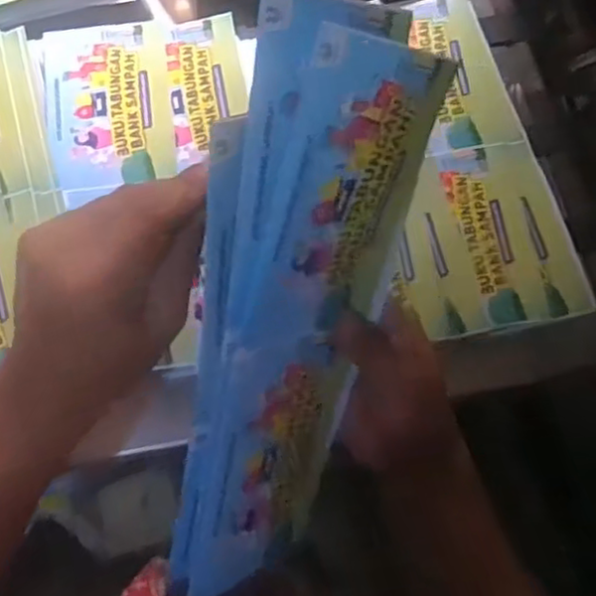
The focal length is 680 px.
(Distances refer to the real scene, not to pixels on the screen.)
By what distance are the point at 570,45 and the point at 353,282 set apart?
1.569 feet

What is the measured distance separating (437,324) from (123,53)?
35.5cm

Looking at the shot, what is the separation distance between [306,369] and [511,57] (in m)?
0.42

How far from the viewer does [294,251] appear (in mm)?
331

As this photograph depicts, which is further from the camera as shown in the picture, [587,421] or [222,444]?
[587,421]

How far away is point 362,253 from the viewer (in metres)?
0.38

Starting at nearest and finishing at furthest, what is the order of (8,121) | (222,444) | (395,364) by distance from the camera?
(222,444) < (395,364) < (8,121)

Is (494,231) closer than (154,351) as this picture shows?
No

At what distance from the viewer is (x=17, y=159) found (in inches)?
20.73

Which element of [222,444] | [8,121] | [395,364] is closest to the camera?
[222,444]

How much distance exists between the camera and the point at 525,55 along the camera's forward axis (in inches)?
25.53

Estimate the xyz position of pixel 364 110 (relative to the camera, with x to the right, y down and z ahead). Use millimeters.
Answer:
(30, -88, 316)

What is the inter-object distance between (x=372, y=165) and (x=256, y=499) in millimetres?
196

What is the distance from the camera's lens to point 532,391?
0.77 m

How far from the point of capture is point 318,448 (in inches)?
16.84

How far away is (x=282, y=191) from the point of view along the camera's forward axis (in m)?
0.31

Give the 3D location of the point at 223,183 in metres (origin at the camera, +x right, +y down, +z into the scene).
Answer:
(-0.033, -0.051, 0.293)

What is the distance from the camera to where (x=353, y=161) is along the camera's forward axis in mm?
330

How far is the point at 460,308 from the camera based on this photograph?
57.1 centimetres

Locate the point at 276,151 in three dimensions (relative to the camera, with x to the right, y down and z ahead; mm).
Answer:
(-10, -66, 302)

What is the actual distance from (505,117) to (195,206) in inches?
16.51

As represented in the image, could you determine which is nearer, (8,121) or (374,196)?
(374,196)

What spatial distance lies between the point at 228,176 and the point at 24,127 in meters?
0.32
